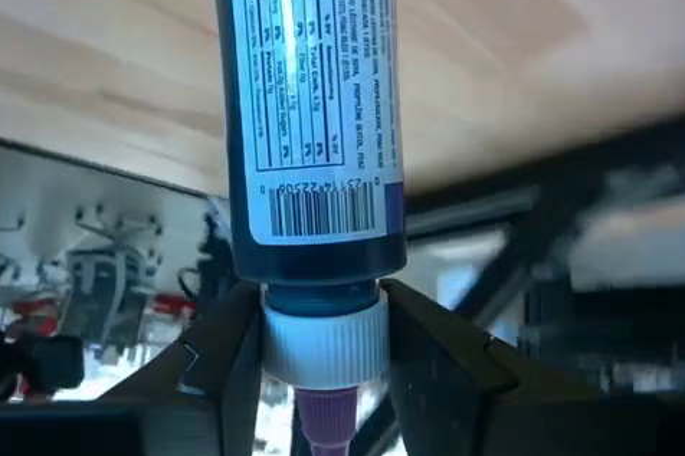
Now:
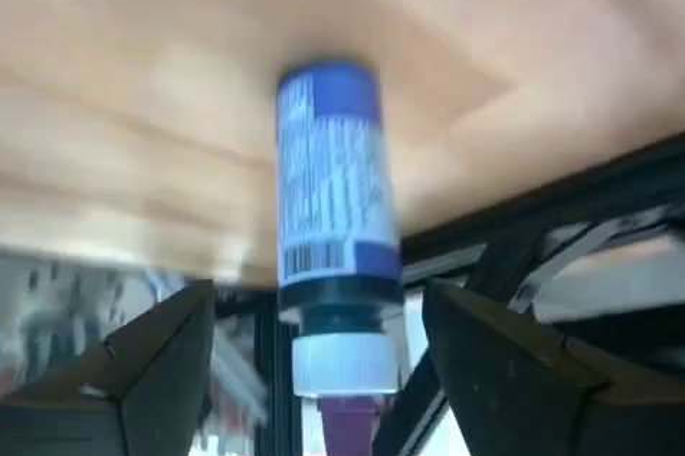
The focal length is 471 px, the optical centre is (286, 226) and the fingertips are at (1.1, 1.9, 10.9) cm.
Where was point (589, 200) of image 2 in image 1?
[649, 152]
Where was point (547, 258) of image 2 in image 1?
[599, 208]
